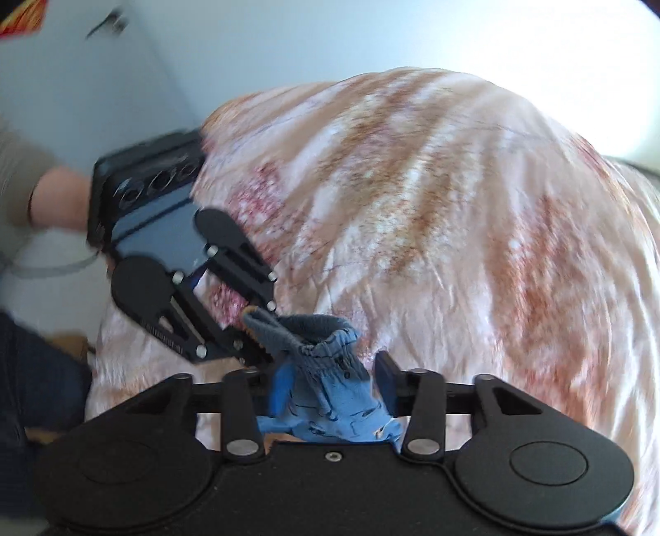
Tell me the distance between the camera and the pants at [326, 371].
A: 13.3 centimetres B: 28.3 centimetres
A
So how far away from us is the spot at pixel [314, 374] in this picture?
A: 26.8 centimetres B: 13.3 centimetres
B
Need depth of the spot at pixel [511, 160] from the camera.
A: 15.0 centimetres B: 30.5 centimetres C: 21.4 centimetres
B
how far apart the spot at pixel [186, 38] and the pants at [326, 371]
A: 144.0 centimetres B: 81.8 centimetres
A
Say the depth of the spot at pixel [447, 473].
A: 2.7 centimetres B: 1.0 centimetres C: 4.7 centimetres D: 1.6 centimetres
C
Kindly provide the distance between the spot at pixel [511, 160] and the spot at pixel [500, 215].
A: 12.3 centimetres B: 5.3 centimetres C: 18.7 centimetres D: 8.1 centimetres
D
